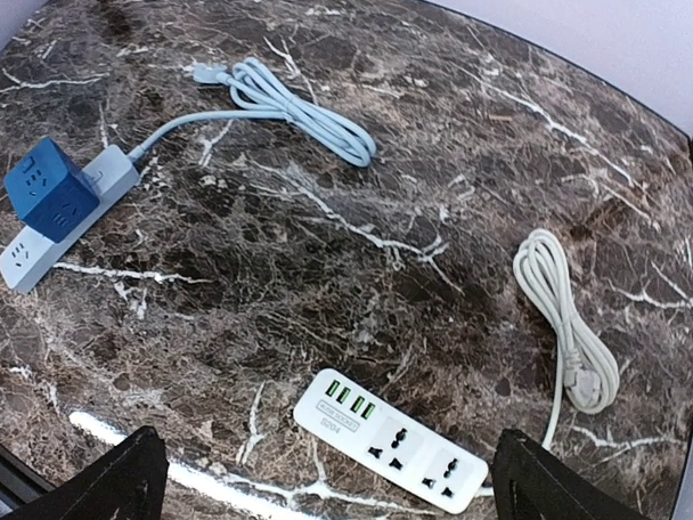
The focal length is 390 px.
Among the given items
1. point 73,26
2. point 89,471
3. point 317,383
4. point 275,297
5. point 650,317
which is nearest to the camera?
point 89,471

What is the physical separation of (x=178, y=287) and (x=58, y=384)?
0.152 meters

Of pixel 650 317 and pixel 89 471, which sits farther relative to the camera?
pixel 650 317

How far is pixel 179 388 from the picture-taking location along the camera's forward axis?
29.1 cm

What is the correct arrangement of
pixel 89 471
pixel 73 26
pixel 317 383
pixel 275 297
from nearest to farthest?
pixel 89 471 → pixel 317 383 → pixel 275 297 → pixel 73 26

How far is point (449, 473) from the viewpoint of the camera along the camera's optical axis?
26.2 cm

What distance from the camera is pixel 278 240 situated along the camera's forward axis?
337 mm

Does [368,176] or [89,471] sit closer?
[89,471]

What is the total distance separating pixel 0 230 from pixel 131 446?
16.27 inches

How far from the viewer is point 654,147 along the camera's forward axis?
431 millimetres

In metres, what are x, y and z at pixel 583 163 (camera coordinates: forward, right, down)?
(0.401, 0.284, -0.114)

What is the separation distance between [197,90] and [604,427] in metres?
0.556

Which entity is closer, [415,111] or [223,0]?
[415,111]

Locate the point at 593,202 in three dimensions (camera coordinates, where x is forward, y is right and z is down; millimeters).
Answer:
(385, 284, -65)

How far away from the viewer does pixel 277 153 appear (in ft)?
1.194

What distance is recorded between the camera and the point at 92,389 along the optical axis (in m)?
0.280

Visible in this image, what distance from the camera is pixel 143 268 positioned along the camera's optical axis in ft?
1.043

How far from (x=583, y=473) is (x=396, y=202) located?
0.326m

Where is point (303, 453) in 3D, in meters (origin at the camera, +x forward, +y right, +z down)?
(0.285, -0.033, 0.154)

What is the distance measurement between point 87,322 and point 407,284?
0.958 feet

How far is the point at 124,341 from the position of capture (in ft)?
0.974

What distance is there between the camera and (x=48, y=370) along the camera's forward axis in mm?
279

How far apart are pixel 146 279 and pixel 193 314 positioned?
5.6 cm
